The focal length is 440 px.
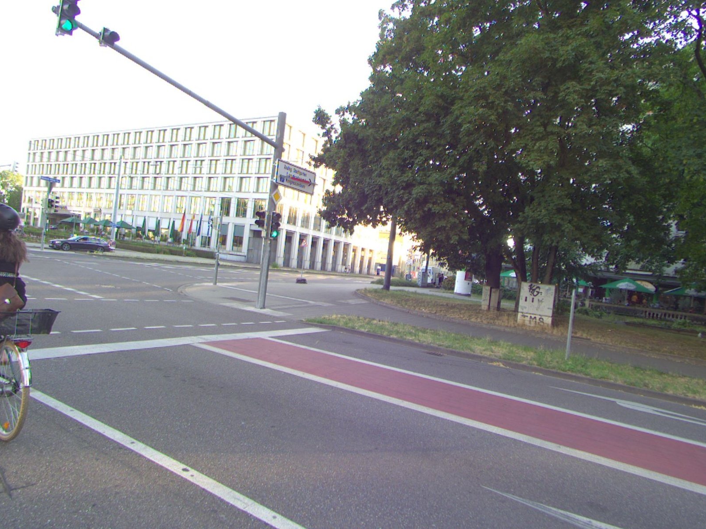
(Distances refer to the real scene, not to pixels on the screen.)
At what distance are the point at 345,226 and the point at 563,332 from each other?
30.3 ft

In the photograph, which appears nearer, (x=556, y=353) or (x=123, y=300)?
(x=556, y=353)

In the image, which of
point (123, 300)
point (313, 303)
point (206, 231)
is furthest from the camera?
point (206, 231)

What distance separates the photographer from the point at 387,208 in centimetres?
1714

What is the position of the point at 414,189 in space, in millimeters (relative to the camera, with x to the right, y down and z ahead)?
(1954, -2296, 13992)

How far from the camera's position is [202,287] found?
63.1 feet

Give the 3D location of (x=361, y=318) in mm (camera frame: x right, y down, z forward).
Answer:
(263, 1759, 14659)

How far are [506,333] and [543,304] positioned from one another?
76.5 inches

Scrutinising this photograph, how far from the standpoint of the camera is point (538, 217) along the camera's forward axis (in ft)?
41.4

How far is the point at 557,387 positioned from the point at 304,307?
9.84m

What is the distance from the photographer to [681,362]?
504 inches

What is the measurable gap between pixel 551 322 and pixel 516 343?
3.33m

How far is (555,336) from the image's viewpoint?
47.8ft

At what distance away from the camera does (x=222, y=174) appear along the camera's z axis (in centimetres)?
7390

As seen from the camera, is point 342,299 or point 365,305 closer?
point 365,305

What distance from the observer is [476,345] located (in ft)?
37.2

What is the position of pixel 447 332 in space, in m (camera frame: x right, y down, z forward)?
(2.85, 1.99, 13.23)

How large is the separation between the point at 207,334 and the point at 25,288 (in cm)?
547

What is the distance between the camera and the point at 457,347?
10630 millimetres

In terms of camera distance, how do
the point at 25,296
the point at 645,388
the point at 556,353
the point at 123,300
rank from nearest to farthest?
1. the point at 25,296
2. the point at 645,388
3. the point at 556,353
4. the point at 123,300

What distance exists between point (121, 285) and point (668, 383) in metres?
16.6

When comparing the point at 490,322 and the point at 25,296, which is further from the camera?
the point at 490,322

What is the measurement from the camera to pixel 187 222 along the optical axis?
255ft
